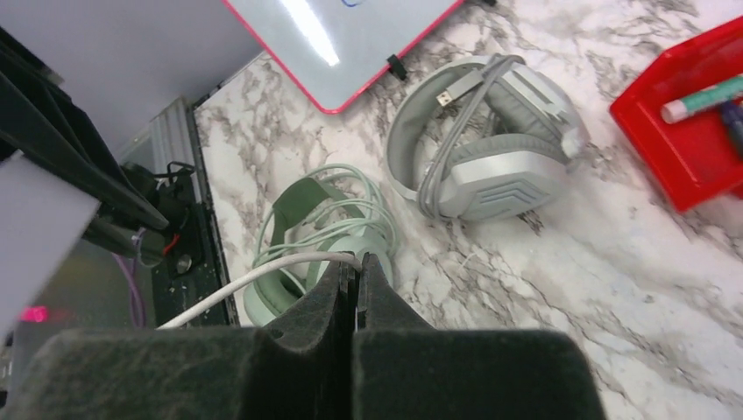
To place the grey-white headphones at the horizontal centre of the image, should we move it left or right?
Answer:
Left.
Which direction, right or left, would a robot push the mint-green headset to get it to the grey-white headphones?
Answer:
Right.
Does the grey-white headphones span more than 4.8 inches in width? (Y/N)
Answer:
Y.
